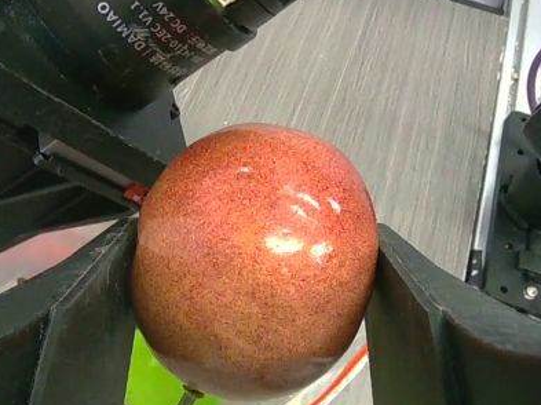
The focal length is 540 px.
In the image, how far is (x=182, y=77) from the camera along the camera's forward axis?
0.459 feet

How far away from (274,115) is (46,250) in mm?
235

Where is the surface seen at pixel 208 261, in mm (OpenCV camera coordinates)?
(-13, 12, 112)

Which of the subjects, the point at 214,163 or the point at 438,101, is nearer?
the point at 214,163

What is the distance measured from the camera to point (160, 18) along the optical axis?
11.7 centimetres

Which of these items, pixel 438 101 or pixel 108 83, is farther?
pixel 438 101

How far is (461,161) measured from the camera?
508 mm

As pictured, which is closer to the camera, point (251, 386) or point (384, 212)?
point (251, 386)

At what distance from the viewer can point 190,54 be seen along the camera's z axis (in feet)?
0.42

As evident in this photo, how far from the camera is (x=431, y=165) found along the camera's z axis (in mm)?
502

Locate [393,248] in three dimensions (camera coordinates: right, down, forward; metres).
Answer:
(0.027, 0.010, 0.121)

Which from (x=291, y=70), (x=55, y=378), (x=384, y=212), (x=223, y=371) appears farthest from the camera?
(x=291, y=70)

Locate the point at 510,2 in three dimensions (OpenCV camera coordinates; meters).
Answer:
(0.279, -0.234, 0.621)

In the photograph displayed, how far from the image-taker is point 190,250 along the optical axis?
11.3 centimetres

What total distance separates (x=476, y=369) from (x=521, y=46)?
23.64 inches

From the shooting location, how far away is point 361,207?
0.12m

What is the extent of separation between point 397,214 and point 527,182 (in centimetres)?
10.8

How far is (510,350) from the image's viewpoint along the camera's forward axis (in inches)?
2.54

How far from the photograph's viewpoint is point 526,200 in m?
0.45

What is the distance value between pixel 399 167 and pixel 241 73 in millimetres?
178

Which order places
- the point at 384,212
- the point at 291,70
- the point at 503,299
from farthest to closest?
the point at 291,70, the point at 384,212, the point at 503,299

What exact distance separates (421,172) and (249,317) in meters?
0.42
